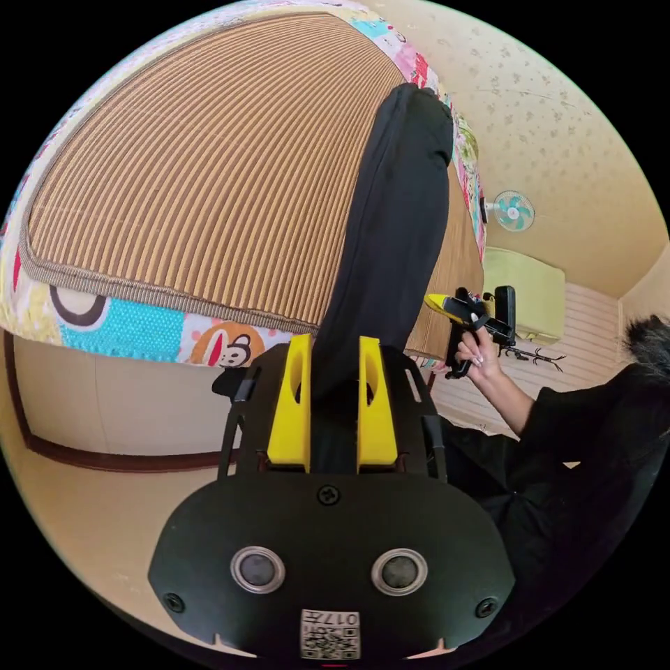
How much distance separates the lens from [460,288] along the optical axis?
2.477ft

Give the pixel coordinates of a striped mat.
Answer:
(195, 160)

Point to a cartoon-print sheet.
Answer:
[147,333]

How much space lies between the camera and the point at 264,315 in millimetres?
247
